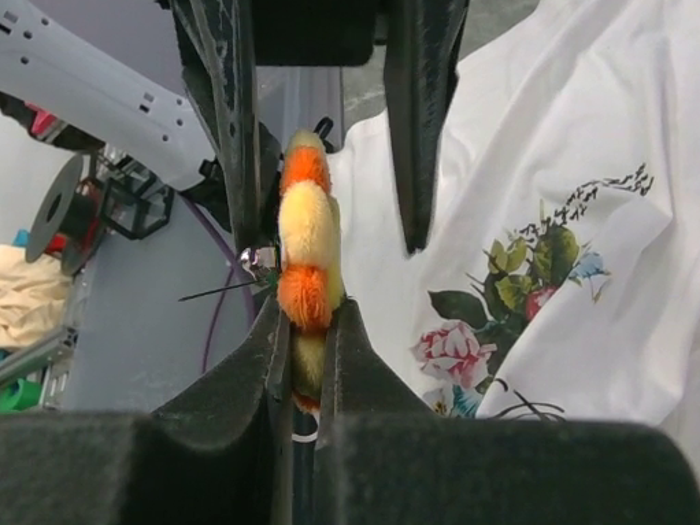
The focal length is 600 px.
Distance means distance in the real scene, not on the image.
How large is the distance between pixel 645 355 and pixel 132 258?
704 mm

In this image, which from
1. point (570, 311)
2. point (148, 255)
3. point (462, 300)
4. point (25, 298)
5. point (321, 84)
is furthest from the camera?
point (25, 298)

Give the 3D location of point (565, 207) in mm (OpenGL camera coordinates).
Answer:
(153, 39, -424)

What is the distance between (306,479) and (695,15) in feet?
1.57

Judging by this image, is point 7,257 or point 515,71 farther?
point 7,257

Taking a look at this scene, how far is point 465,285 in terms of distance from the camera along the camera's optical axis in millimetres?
452

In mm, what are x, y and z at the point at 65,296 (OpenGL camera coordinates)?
(-506, -60, -1046)

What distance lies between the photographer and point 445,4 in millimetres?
133

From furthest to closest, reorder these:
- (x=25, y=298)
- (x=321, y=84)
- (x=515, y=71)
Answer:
(x=25, y=298)
(x=321, y=84)
(x=515, y=71)

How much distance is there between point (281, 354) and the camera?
103 mm

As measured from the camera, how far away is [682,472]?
1.29 inches

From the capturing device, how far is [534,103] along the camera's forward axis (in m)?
0.47

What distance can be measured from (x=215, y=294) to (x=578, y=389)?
451 millimetres

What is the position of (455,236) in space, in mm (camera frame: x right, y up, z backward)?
(82, 21, -464)

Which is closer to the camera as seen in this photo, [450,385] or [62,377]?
[450,385]

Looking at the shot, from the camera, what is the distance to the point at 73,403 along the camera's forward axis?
2.586 feet

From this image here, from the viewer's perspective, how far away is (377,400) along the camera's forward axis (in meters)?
0.08

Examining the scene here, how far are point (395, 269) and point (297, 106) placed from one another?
30.5 cm

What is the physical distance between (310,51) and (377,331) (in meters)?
0.33

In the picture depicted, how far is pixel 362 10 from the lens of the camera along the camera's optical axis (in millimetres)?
173

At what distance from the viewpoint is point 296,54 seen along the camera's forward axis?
185 mm

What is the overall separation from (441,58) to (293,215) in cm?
5.0

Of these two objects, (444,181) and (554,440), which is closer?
(554,440)
